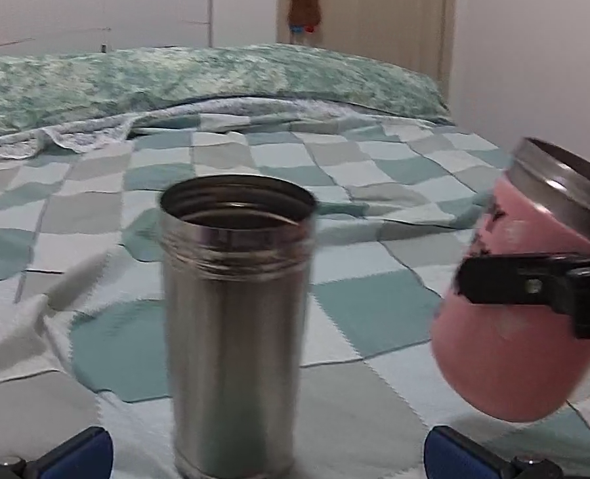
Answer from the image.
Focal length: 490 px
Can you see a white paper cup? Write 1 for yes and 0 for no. 0
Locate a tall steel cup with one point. [233, 331]
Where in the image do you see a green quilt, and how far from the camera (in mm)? [140, 88], 952 mm
